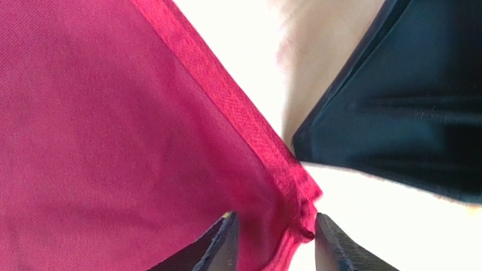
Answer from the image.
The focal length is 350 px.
### quick check: the cloth at pixel (x=104, y=141) left or right of the tool tip
Tell me briefly.
Left, as far as I can tell.

### What depth does the camera see the cloth at pixel (x=104, y=141) at? Tell me briefly.
13.2 centimetres, roughly.

